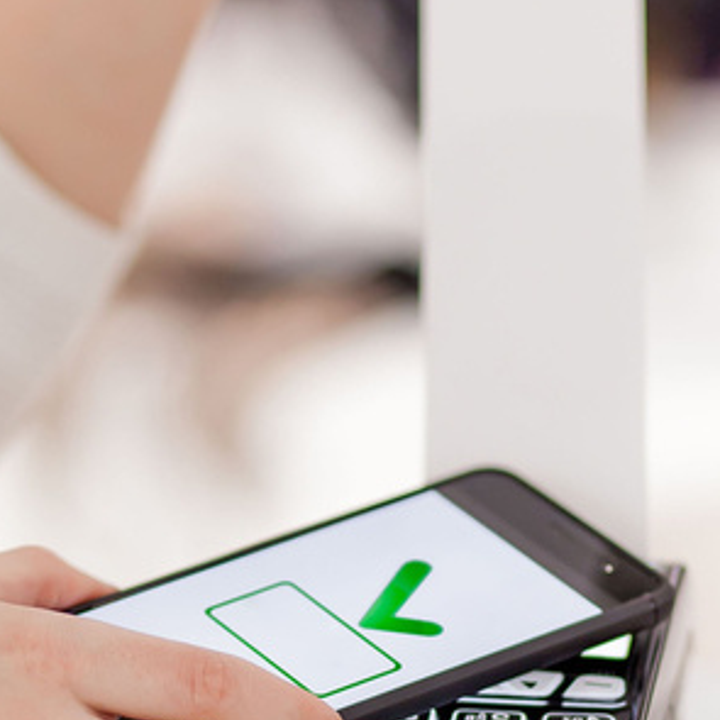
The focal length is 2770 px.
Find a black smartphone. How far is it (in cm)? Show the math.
Position in the image: (399, 601)
Endpoints: (81, 616), (657, 572)
Apparent size = √((657 - 81)² + (616 - 572)²) = 578 px
True size ≈ 13.5 cm
Depth = focal length · true size / apparent size = 2770 · 13.5 / 578 = 64.7 cm
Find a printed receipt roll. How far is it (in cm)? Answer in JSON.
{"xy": [540, 6], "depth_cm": 72.8}
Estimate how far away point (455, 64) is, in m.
0.734
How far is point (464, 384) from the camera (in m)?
0.726
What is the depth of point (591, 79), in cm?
72.2
